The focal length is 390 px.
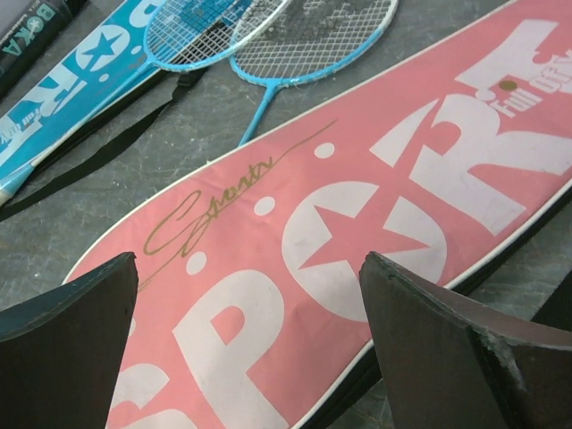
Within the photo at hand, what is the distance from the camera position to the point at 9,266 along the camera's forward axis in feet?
1.375

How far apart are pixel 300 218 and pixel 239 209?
0.177 ft

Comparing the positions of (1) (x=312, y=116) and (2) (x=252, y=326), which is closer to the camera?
(2) (x=252, y=326)

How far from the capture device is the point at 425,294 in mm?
102

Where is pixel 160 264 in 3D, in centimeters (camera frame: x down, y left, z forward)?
(3.9, 10.0, 29.9)

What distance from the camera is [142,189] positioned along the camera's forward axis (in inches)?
16.25

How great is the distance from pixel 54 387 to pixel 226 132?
0.358m

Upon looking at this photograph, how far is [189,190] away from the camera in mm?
336

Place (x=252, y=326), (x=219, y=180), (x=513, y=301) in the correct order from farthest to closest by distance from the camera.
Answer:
(x=219, y=180), (x=513, y=301), (x=252, y=326)

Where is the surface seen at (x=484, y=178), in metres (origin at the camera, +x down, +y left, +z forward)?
(-0.023, -0.123, 0.251)

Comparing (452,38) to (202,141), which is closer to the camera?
(452,38)

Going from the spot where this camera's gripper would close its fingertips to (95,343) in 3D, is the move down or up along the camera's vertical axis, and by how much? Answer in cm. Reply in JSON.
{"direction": "down", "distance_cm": 1.9}

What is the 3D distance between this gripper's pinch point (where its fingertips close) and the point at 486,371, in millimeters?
92

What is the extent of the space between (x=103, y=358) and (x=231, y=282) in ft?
0.505

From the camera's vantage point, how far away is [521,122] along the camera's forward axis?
265 mm

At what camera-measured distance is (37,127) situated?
20.51 inches

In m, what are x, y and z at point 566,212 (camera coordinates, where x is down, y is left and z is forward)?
(-0.001, -0.189, 0.277)

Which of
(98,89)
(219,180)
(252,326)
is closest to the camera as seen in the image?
(252,326)

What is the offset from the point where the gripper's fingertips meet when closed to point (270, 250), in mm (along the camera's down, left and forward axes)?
(7, -3, 116)

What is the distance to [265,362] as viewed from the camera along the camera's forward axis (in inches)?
8.73

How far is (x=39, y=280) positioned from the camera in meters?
0.393

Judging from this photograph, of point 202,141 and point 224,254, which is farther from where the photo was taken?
point 202,141

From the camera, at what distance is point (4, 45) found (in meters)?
0.614

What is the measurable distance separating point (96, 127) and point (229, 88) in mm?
189

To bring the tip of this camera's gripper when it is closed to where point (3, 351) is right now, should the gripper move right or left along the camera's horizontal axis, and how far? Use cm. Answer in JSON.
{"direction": "left", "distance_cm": 3.6}

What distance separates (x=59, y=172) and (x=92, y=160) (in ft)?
0.188

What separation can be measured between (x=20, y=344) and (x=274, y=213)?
8.69 inches
